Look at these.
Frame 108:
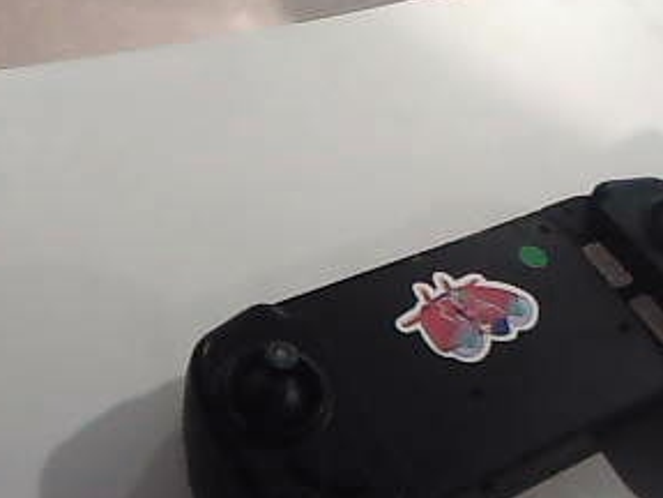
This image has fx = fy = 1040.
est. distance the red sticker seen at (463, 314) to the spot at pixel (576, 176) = 5 inches
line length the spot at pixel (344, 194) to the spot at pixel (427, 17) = 5 inches
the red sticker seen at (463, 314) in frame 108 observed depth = 14 inches
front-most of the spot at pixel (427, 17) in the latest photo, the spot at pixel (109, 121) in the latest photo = the spot at pixel (109, 121) in the latest photo
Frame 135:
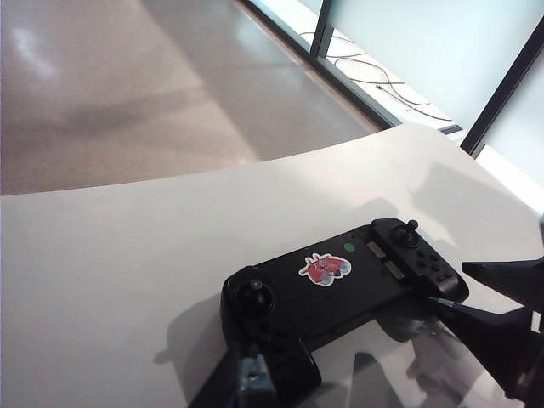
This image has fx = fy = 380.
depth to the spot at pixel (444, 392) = 13 inches
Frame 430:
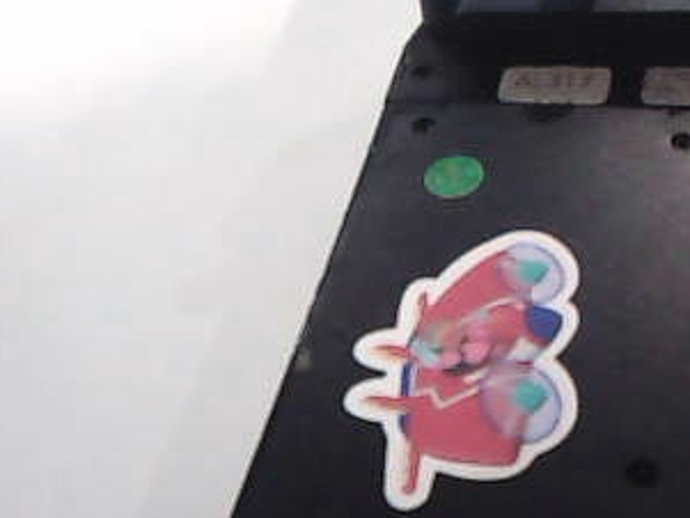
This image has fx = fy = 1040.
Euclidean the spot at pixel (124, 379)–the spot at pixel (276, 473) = 2 inches
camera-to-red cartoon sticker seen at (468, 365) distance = 6 inches
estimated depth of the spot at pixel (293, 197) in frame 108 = 16 inches
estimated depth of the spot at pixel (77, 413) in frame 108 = 13 inches
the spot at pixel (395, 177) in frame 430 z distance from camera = 7 inches
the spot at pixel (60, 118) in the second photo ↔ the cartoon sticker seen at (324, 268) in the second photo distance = 59 inches
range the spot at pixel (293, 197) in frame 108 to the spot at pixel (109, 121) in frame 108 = 3 inches
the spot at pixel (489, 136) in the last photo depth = 7 inches
